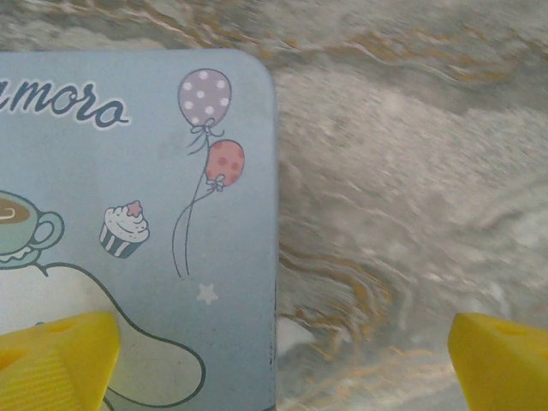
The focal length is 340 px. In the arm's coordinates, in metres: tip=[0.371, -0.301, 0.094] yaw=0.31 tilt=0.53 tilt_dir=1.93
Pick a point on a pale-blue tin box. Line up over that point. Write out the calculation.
Pale-blue tin box: pixel (137, 171)
Where the gripper would land: (282, 332)
Offset right in the picture ≈ -0.040 m
Offset up in the picture ≈ 0.044 m
Picture right, in the arm's axes = (cos(yaw), sin(yaw)) = (cos(0.31), sin(0.31)) = (0.952, 0.305)
Picture up, in the arm's axes = (-sin(yaw), cos(yaw)) = (-0.305, 0.952)
Move = offset right × picture right + offset up × picture up = -0.040 × (0.952, 0.305) + 0.044 × (-0.305, 0.952) = (-0.051, 0.030) m
Goal = tip + move = (0.371, -0.301) + (-0.051, 0.030) = (0.320, -0.271) m
Distance to move = √((-0.051)² + 0.030²) = 0.059 m
Already lined up (within 0.02 m)? 0.059 ≥ 0.02, so no
